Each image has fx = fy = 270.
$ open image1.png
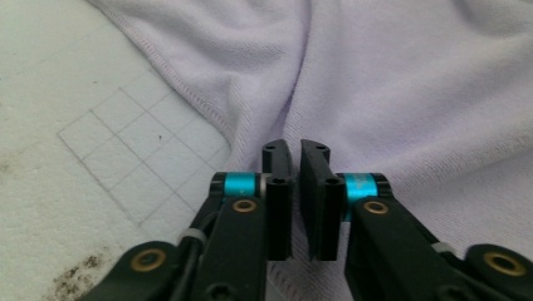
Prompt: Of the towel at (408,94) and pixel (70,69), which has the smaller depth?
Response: Going with the towel at (408,94).

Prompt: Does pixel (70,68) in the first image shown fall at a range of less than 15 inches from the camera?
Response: yes

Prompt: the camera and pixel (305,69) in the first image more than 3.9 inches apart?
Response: yes

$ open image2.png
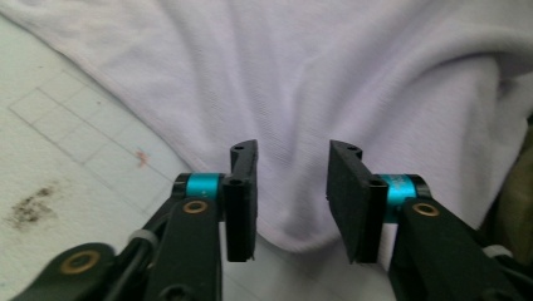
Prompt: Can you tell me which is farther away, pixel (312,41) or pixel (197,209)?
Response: Farther: pixel (312,41)

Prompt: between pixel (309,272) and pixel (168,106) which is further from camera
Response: Looks like pixel (168,106).

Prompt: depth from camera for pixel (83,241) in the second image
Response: Its depth is about 5 inches.

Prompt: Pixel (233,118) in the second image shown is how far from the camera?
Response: It's roughly 7 inches from the lens.

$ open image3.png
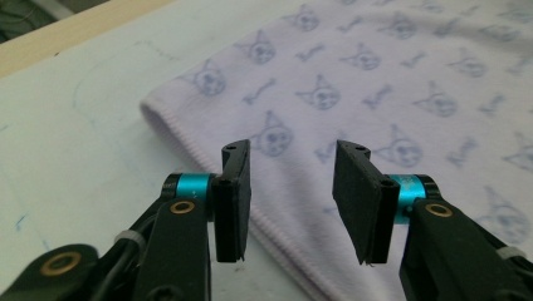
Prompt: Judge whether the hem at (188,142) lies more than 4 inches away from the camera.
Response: yes

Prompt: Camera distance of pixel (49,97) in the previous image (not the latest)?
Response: Pixel (49,97) in the previous image (not the latest) sits about 7 inches away.

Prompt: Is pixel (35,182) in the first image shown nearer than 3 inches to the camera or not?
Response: no

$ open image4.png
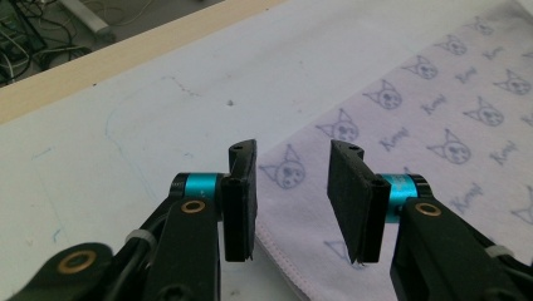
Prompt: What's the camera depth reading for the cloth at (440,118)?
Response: The cloth at (440,118) sits about 8 inches away.

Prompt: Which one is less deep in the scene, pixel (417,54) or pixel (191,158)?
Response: Pixel (191,158) is in front.

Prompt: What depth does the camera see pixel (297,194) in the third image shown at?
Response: Around 6 inches.

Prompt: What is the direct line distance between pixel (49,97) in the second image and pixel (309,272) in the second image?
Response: 7 inches

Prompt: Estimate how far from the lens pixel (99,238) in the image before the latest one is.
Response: Looks like 5 inches.

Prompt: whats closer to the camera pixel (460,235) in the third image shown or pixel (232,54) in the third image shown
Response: I'd say pixel (460,235) in the third image shown.

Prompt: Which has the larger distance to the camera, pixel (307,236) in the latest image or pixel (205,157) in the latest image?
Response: Pixel (205,157) in the latest image is deeper.

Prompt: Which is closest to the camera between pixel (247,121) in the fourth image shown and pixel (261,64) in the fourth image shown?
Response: Pixel (247,121) in the fourth image shown is closer.

